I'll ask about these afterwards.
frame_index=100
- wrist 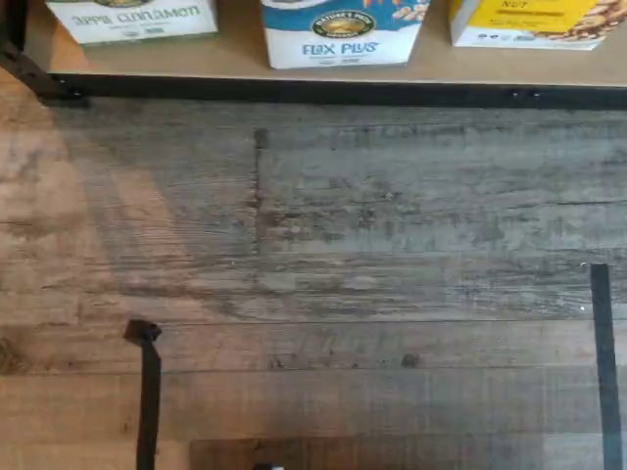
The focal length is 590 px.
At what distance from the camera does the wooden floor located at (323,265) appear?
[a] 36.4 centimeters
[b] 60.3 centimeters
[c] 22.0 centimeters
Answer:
[b] 60.3 centimeters
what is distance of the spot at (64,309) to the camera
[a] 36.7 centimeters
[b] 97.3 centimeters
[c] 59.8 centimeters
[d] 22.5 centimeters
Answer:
[c] 59.8 centimeters
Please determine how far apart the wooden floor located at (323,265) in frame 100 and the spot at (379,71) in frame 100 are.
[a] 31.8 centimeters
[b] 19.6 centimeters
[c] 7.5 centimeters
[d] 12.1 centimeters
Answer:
[b] 19.6 centimeters
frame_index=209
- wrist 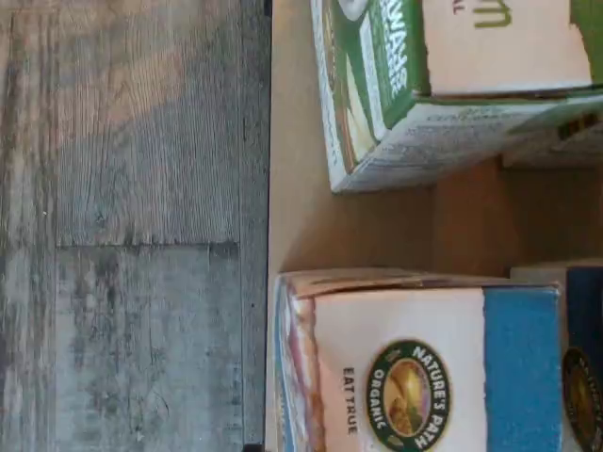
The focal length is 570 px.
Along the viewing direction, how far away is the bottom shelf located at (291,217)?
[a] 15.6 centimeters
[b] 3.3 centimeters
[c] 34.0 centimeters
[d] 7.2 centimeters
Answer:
[c] 34.0 centimeters
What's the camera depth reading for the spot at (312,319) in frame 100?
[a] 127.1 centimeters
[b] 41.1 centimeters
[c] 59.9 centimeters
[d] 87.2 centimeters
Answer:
[c] 59.9 centimeters
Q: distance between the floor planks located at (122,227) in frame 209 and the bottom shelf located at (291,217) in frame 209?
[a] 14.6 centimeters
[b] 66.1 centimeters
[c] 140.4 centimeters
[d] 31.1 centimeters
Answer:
[a] 14.6 centimeters
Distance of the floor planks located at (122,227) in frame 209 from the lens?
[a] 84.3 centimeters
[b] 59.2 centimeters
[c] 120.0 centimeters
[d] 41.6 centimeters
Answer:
[d] 41.6 centimeters
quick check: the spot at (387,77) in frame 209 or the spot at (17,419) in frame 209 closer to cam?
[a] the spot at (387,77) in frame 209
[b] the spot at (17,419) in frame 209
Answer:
[a] the spot at (387,77) in frame 209
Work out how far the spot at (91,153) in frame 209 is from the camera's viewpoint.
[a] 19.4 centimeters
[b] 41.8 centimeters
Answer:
[b] 41.8 centimeters
